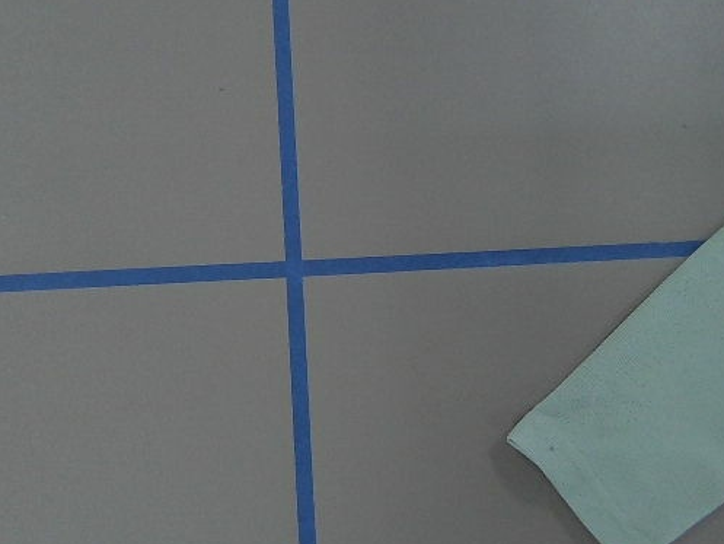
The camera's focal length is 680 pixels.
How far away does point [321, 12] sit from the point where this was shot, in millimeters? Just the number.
424
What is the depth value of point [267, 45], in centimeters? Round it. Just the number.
42
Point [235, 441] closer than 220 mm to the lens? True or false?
False
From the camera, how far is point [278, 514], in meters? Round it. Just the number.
0.39
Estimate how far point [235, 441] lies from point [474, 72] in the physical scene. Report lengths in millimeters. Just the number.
270
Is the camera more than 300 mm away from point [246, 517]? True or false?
True
